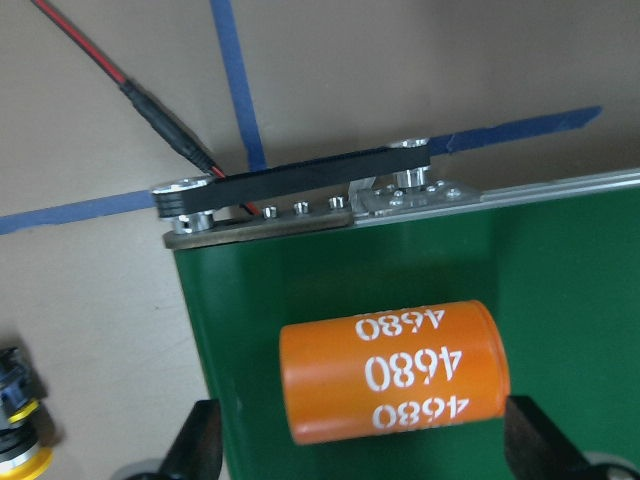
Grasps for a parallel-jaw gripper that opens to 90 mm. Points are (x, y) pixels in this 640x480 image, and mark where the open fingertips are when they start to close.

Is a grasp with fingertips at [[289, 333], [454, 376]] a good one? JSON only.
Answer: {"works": false, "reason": "too_narrow"}

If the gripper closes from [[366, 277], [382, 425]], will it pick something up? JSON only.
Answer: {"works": true}

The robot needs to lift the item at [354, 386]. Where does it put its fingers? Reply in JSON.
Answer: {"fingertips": [[354, 440], [361, 263]]}

